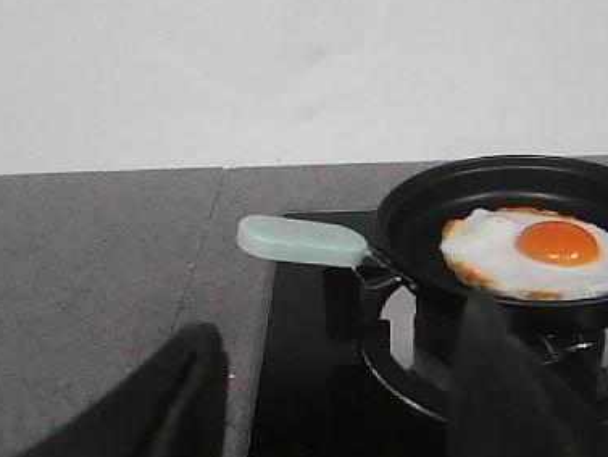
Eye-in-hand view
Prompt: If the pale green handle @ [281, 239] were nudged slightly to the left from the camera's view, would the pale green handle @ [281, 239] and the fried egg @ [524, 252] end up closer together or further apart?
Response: further apart

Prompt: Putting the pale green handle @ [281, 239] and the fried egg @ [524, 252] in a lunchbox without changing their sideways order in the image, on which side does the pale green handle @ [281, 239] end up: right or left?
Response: left

